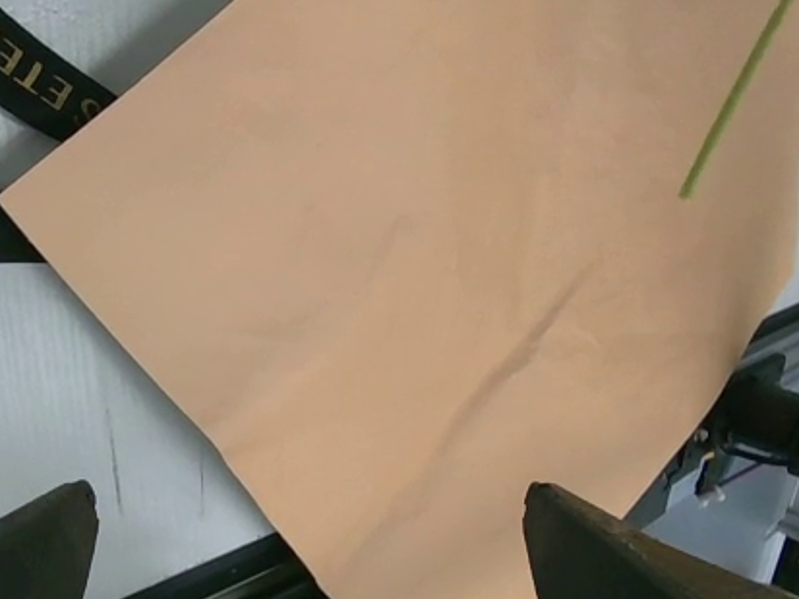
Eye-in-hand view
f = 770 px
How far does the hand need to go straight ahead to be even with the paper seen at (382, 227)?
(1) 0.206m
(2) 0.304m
1
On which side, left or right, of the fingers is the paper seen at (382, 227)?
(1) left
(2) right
2
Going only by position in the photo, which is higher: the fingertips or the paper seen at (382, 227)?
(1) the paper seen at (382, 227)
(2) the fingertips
1
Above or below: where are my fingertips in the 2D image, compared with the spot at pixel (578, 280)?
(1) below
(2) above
1
